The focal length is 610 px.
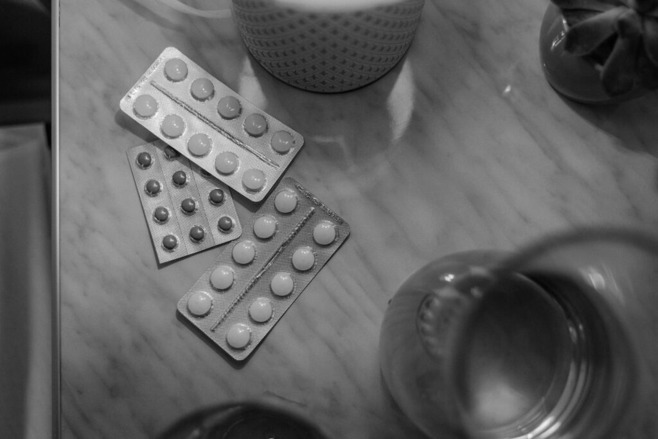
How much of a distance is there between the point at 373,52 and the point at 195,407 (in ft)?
0.80

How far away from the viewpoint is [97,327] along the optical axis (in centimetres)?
39

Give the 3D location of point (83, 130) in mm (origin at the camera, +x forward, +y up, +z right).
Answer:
(406, 59, -163)

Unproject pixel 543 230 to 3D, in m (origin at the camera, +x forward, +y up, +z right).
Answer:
(0.40, -0.01, 0.14)

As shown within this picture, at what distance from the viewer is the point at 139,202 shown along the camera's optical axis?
15.8 inches

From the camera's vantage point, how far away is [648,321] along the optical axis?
0.32 m

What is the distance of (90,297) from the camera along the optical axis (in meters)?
0.40

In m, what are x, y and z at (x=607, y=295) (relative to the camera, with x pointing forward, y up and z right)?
(0.30, -0.04, 0.14)

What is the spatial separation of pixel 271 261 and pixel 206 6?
18cm

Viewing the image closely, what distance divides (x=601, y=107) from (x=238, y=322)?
0.90ft

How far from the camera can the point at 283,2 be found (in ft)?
0.98

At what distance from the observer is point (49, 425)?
0.50 m

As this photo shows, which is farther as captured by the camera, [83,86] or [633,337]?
[83,86]

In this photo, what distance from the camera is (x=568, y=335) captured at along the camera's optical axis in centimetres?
32

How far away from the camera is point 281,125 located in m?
0.41

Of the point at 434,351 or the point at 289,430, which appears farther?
the point at 289,430

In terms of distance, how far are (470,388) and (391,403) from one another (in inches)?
3.8

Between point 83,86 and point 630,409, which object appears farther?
point 83,86

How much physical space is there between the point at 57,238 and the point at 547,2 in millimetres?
359

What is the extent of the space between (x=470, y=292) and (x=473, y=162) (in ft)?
0.41

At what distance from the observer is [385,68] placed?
39cm
